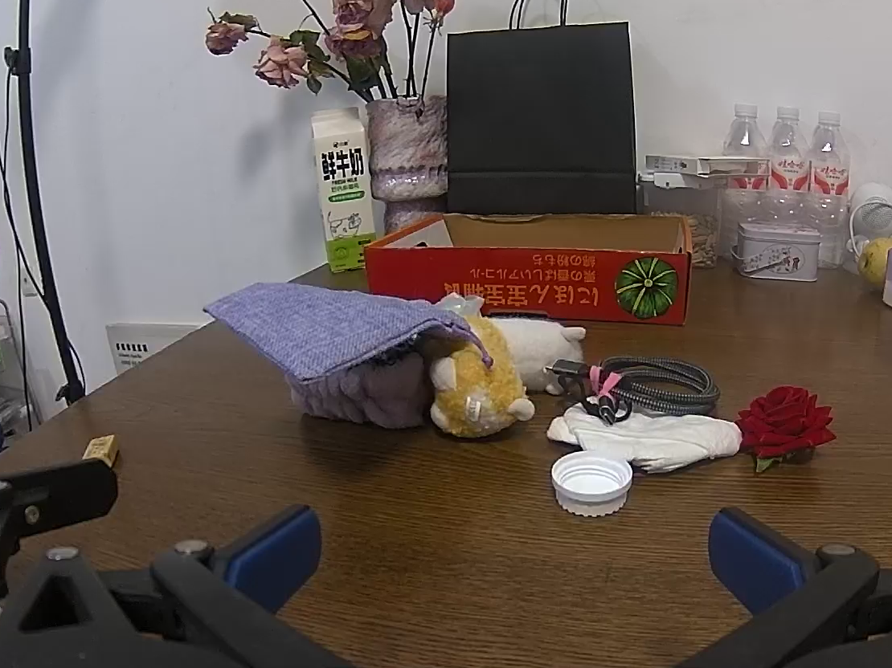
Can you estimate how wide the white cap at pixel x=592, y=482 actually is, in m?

Looks like 0.041 meters.

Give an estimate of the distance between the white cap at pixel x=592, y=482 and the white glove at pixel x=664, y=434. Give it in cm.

I get 6.6 centimeters.

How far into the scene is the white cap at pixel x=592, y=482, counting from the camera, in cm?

Depth: 29.5 centimeters.

